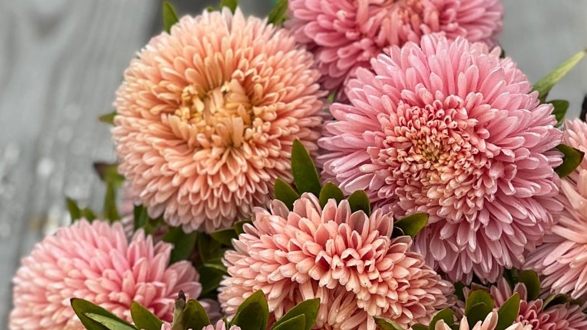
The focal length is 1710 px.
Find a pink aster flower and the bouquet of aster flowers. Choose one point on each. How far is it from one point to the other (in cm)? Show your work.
Pink aster flower: at (452, 151), depth ≈ 55.9 cm
Bouquet of aster flowers: at (383, 251), depth ≈ 56.6 cm
Offset across the image ≈ 3.9 cm
Depth offset = 56.6 - 55.9 = 0.7 cm
Straight-line distance = √(offset across the image² + depth offset²) = √(3.9² + 0.7²) = 4.0 cm
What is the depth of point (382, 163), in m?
0.568
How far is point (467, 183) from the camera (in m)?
0.561
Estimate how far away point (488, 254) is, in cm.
57.6
